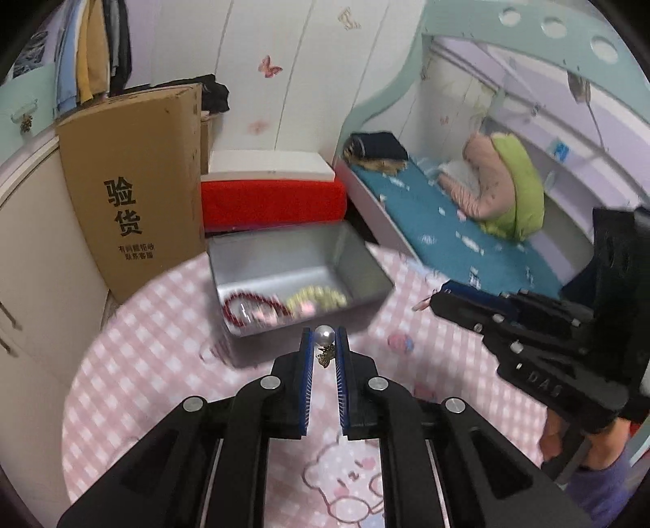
what depth is the point at <266, 339> at
I need it in centimeters. Spell it out. Answer: Seventeen centimetres
what depth is the point at <453, 163> at
I need it in centimeters. Spell it out. Answer: One hundred thirty-two centimetres
what depth is the point at <173, 206> at
I need it in centimeters. Spell it out. Answer: Sixty-six centimetres
what depth is the point at <428, 120> at
I need it in centimeters. Spell it out. Answer: One hundred forty-one centimetres
what depth is the point at <484, 252> at
I need it in centimeters. Spell it out. Answer: One hundred four centimetres
